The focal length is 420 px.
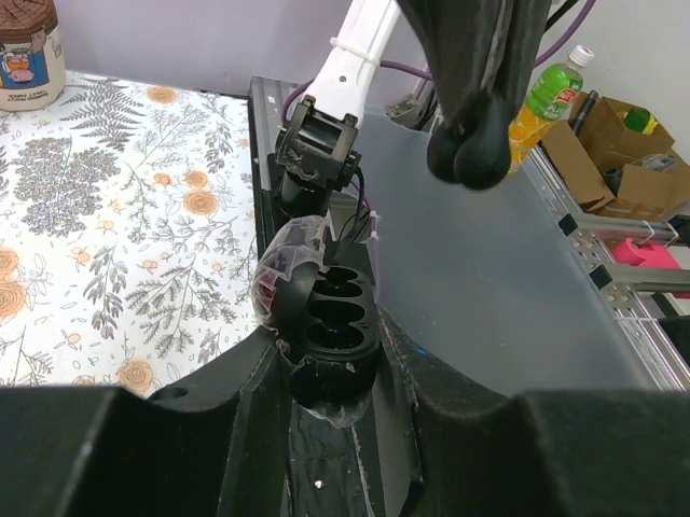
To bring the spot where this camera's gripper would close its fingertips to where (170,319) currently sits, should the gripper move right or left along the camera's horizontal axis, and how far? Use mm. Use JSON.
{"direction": "left", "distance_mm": 158}

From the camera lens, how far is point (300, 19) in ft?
2.065

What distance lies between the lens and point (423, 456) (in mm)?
54

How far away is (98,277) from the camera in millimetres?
410

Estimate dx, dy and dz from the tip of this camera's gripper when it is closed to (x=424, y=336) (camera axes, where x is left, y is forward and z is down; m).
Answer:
(-0.102, 0.335, 0.067)

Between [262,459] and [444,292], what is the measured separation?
0.489m

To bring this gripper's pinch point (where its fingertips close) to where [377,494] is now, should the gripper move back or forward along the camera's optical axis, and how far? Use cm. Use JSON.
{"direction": "forward", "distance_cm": 21.5}

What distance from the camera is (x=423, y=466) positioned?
0.058 m

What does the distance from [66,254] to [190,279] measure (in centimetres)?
12.1

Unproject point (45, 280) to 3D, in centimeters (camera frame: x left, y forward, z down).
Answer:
(27.2, 39.2, 1.7)

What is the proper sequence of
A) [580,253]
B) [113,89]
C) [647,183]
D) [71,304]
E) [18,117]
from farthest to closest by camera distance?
1. [647,183]
2. [580,253]
3. [113,89]
4. [18,117]
5. [71,304]

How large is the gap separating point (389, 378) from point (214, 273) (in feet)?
1.283

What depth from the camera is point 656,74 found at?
6.089 ft

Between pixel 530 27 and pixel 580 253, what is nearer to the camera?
pixel 530 27

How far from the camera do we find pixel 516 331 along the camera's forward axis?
53.5cm

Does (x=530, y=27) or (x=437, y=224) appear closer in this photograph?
(x=530, y=27)

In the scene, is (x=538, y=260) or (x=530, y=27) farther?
(x=538, y=260)

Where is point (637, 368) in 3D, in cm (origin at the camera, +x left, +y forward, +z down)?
(-40.6, 56.3, 14.3)

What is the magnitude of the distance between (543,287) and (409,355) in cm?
58.2

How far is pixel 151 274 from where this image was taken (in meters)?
0.429

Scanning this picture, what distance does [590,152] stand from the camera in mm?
1928

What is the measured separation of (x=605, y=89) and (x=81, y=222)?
239.5 centimetres

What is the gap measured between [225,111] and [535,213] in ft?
1.735

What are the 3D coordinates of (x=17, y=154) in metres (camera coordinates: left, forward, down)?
(0.358, 0.468, -0.121)

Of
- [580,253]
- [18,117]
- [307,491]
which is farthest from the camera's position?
[580,253]

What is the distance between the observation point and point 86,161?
49.3 centimetres

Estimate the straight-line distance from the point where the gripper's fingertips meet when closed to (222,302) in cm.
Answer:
30.8
